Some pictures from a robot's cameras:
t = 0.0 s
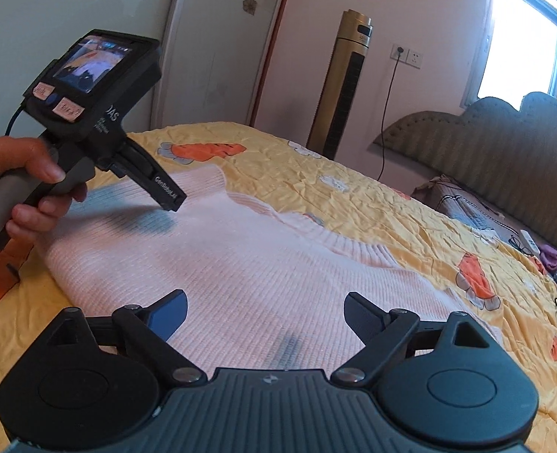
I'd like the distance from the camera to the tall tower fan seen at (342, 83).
roughly 91.6 cm
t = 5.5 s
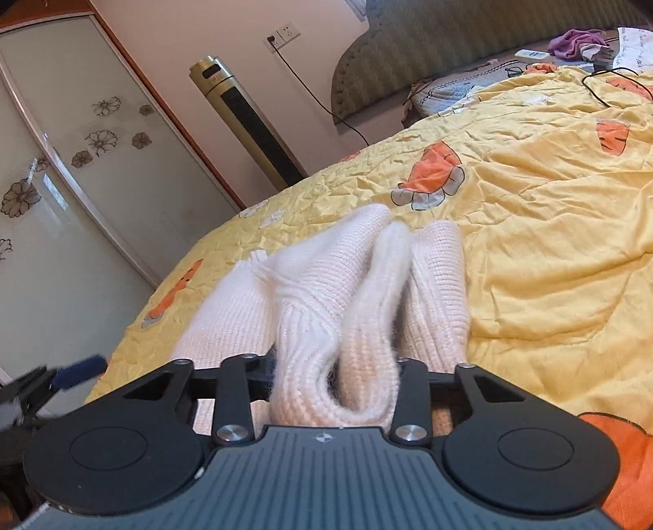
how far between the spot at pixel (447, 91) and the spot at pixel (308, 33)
roughly 76.7 cm
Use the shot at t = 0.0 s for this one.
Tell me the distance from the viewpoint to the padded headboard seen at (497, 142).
roughly 106.7 cm
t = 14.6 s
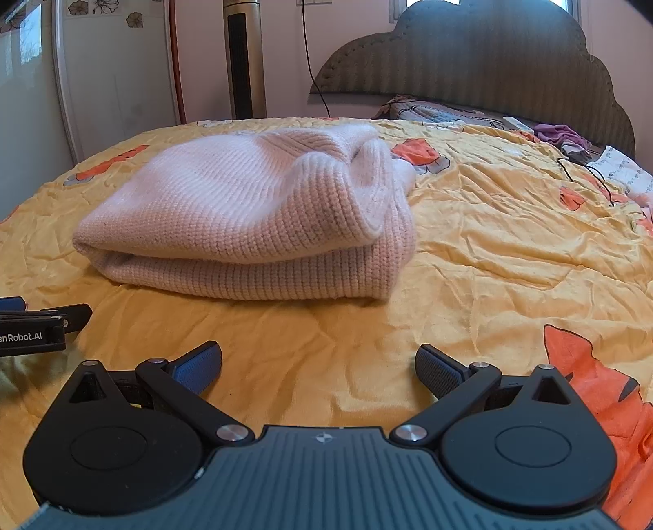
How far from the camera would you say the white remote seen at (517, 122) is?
roughly 88.8 cm
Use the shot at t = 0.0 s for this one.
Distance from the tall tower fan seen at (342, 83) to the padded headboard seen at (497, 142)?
roughly 92.2 cm
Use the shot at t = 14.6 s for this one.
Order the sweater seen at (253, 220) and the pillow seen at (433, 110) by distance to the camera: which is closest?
the sweater
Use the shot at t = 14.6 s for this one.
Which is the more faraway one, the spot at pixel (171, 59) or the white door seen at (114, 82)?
the spot at pixel (171, 59)
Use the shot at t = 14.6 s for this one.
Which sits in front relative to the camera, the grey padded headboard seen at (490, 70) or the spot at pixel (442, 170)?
the spot at pixel (442, 170)
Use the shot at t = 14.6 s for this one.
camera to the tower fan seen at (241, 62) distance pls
roughly 83.7 cm
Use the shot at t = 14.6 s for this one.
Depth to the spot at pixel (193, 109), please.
roughly 138.7 cm
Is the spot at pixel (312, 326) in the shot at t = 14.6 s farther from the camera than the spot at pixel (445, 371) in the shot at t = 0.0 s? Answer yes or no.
yes
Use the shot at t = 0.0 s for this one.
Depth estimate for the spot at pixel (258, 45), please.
roughly 129.3 cm
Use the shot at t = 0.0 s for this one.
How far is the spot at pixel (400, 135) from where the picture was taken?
roughly 129.3 cm
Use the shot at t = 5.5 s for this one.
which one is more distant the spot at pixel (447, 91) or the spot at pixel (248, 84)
the spot at pixel (248, 84)
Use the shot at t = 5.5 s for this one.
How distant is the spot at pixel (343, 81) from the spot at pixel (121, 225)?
roughly 112.9 cm
